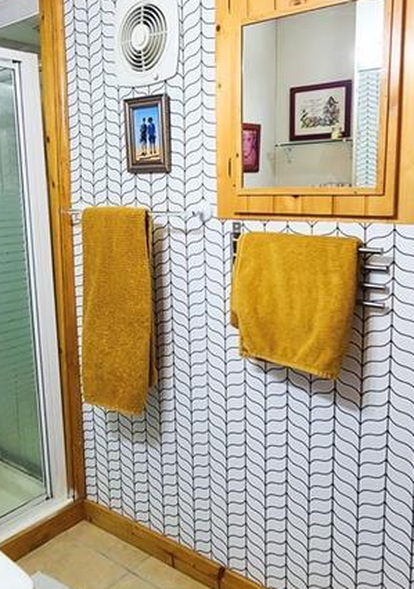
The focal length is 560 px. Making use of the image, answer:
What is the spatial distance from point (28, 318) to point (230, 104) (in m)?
1.17

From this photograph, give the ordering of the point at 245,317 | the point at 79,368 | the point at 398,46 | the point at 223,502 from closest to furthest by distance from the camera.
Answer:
the point at 398,46, the point at 245,317, the point at 223,502, the point at 79,368

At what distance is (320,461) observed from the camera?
5.25 ft

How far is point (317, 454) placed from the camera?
1.60 meters

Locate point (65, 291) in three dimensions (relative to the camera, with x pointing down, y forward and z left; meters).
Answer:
(-0.01, 2.18, 0.55)

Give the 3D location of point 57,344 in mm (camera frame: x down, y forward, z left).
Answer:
(203, 2231, 601)

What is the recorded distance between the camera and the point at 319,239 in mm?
1433

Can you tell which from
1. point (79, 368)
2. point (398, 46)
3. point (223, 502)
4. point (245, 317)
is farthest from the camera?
point (79, 368)

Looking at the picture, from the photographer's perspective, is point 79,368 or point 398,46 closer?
point 398,46

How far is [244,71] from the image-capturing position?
5.14 ft

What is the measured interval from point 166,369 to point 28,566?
0.91 metres

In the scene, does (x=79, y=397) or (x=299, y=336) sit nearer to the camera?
(x=299, y=336)

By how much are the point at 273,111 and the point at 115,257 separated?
71 cm

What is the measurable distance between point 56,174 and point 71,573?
4.81ft

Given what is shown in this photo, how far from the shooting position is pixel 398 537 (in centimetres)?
149

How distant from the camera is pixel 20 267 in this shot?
2.15 meters

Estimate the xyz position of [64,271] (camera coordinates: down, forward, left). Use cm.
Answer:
(-9, 217, 56)

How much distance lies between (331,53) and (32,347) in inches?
60.3

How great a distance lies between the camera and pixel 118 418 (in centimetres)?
212

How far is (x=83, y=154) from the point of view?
2.03m

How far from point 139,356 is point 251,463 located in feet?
1.65

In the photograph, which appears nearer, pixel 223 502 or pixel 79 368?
pixel 223 502

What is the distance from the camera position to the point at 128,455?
2.13m
